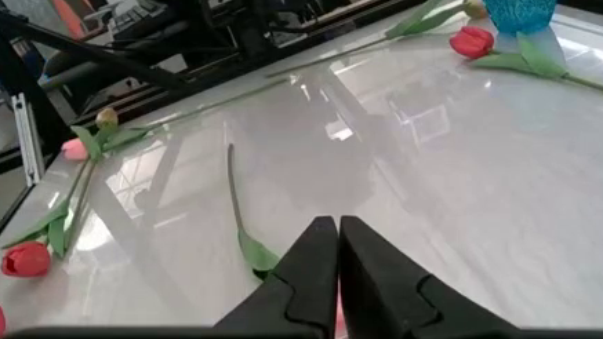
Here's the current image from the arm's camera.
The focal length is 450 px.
true distance pixel (475, 175) to pixel (177, 217) - 24.7 cm
farther target (pixel (602, 206), pixel (283, 105)) - pixel (283, 105)
farther from lens, pixel (475, 175) or pixel (177, 217) - pixel (177, 217)
pixel (91, 258) distance from viewpoint - 38.6 cm
farther from viewpoint pixel (363, 312) vs pixel (480, 124) - pixel (480, 124)
Distance (pixel (363, 312), pixel (91, 258)) - 36.5 cm
